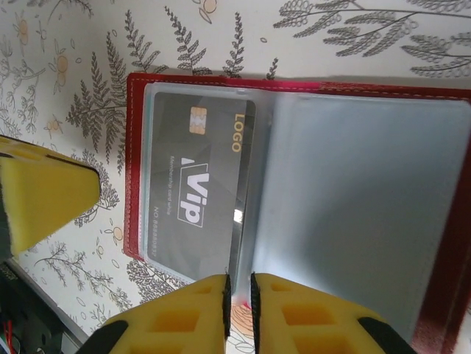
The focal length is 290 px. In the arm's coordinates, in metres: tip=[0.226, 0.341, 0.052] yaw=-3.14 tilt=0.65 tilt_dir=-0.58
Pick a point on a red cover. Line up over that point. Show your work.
Red cover: at (445, 302)
Spot straight below the gripper: (280, 255)
Error right in the image ≈ 0.057 m
Error up in the image ≈ -0.008 m
Image right, in the arm's axes = (cos(yaw), sin(yaw)) = (cos(-3.14), sin(-3.14)) = (-1.000, -0.002)
Image up, in the arm's axes = (-sin(yaw), cos(yaw)) = (0.002, -1.000)
Move = error right * image right + error up * image up = 0.057 * (-1.000, -0.002) + (-0.008) * (0.002, -1.000) = (-0.057, 0.008) m
New position = tip + move = (0.226, 0.341) + (-0.057, 0.008) = (0.169, 0.349) m
Distance to move = sqrt((-0.057)^2 + 0.008^2) = 0.058 m
Lined up already (within 0.02 m)? 0.058 >= 0.02, so no
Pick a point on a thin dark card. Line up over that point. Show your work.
Thin dark card: at (202, 134)
Spot straight below the gripper: (280, 255)
Error right in the image ≈ -0.034 m
Error up in the image ≈ 0.051 m
Image right, in the arm's axes = (cos(yaw), sin(yaw)) = (cos(-3.14), sin(-3.14)) = (-1.000, -0.002)
Image up, in the arm's axes = (-sin(yaw), cos(yaw)) = (0.002, -1.000)
Move = error right * image right + error up * image up = -0.034 * (-1.000, -0.002) + 0.051 * (0.002, -1.000) = (0.034, -0.051) m
New position = tip + move = (0.226, 0.341) + (0.034, -0.051) = (0.260, 0.290) m
Distance to move = sqrt(0.034^2 + (-0.051)^2) = 0.061 m
Lined up already (within 0.02 m)? 0.061 >= 0.02, so no
